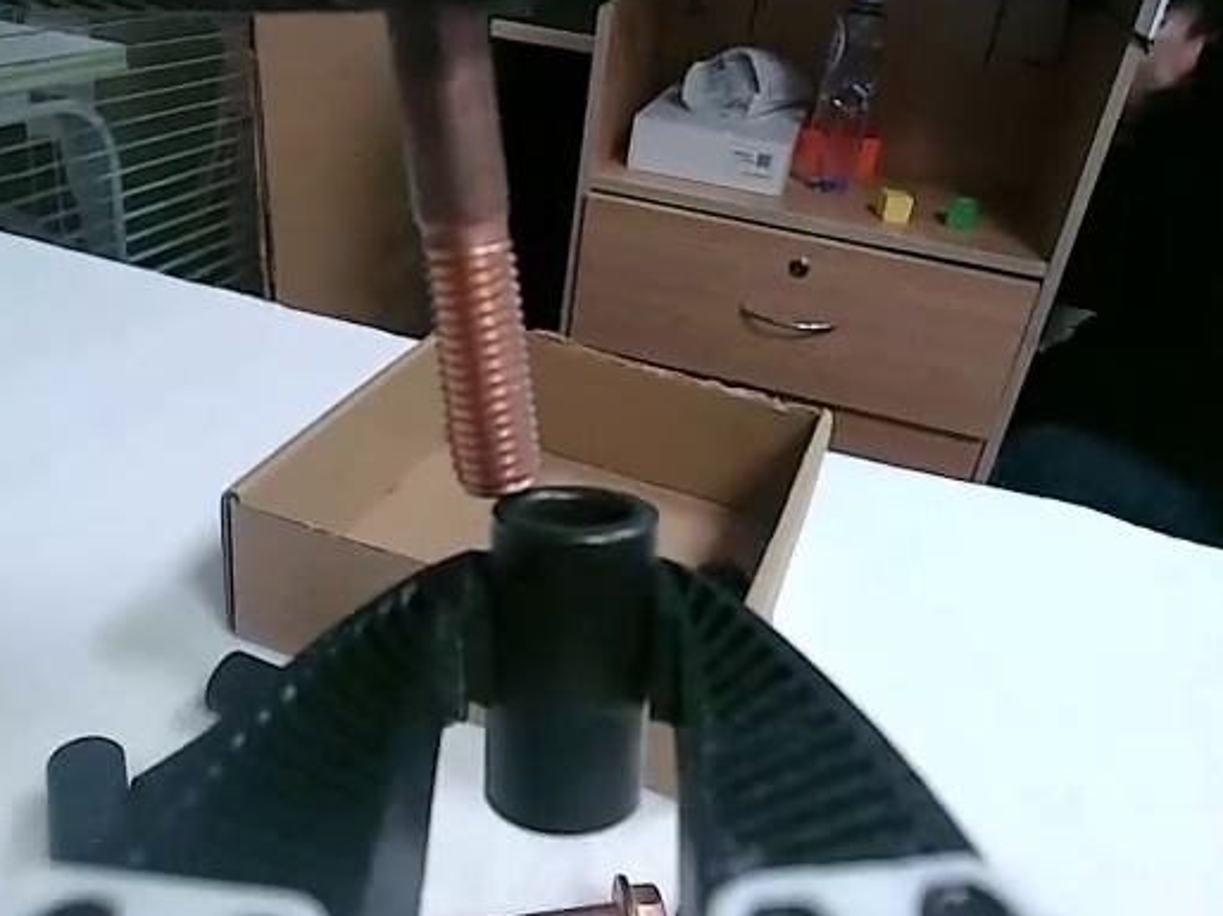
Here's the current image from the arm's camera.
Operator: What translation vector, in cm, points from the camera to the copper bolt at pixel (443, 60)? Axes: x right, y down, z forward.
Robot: (-1.6, -3.5, 10.5)
